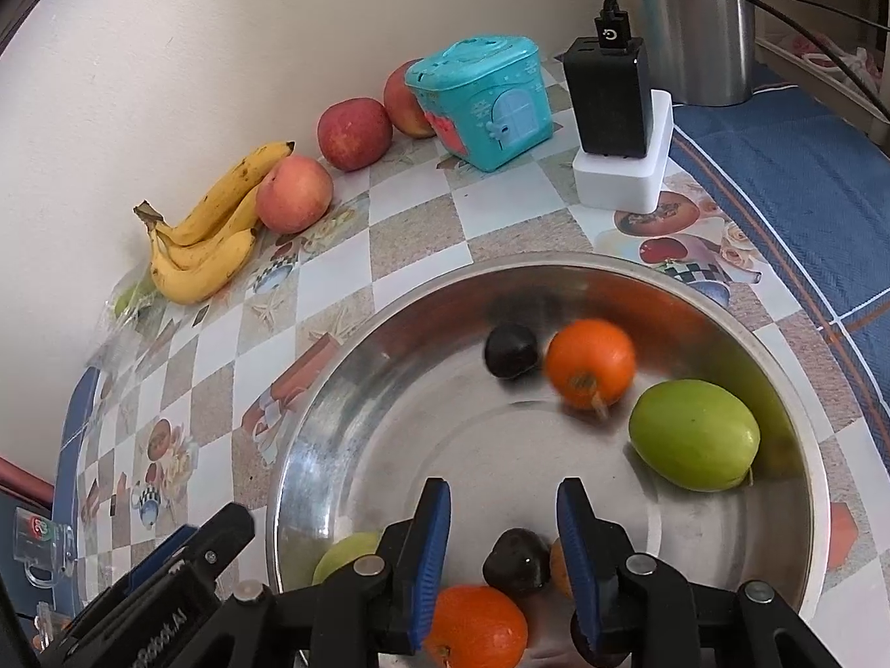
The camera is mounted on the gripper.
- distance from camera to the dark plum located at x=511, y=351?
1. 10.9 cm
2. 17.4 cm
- 2
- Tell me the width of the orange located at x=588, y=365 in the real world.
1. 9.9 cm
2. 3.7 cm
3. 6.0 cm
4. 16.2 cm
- 2
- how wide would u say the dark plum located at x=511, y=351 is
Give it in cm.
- 2.5 cm
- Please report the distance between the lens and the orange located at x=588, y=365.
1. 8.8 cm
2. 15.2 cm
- 2
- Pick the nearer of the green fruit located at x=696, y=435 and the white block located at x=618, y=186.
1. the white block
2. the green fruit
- 2
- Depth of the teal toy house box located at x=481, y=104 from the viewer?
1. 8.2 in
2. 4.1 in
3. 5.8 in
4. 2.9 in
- 1
